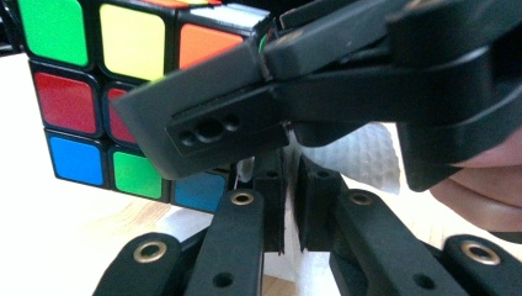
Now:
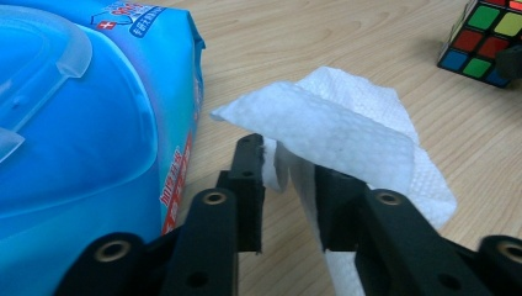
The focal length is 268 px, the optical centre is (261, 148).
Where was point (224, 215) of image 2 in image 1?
on the gripper
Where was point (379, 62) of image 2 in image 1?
hidden
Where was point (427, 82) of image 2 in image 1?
hidden
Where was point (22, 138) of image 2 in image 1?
out of view
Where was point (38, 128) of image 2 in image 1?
out of view
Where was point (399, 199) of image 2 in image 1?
on the gripper
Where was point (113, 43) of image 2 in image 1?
out of view
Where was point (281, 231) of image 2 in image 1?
out of view
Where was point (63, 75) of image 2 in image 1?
out of view
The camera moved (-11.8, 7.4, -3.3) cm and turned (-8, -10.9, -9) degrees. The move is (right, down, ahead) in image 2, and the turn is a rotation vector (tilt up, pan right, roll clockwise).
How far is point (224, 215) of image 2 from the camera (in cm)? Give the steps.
In image 1: it moves with the camera, so can't triangulate
Estimated depth ≈ 6.5 cm
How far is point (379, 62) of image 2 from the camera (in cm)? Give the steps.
In image 1: hidden, so can't triangulate
Estimated depth ≈ 23.8 cm
